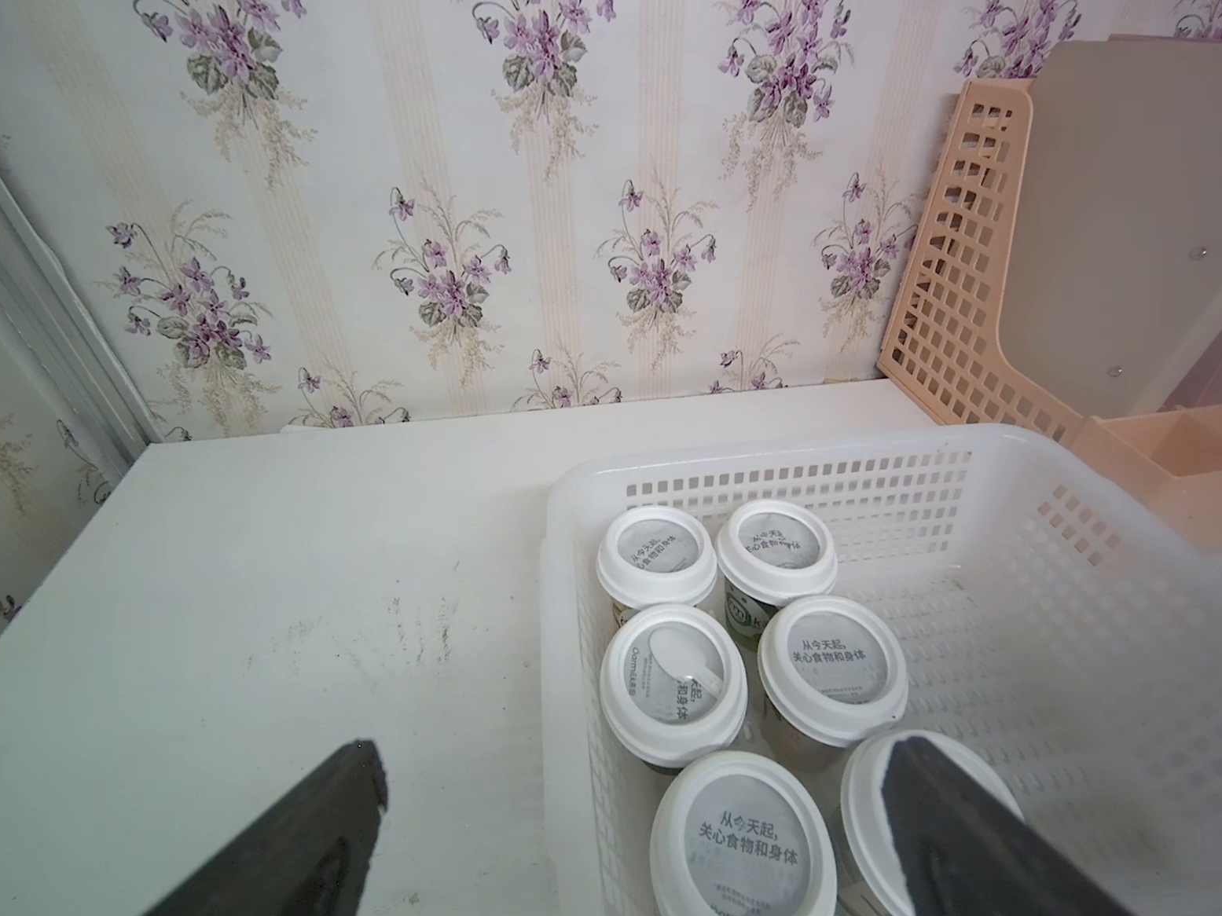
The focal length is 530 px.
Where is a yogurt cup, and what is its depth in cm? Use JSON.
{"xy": [743, 859], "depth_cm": 20.3}
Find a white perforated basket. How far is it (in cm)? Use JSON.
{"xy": [1173, 751], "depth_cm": 28.4}
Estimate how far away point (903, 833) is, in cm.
9.0
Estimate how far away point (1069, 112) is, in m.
0.450
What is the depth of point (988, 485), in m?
0.372
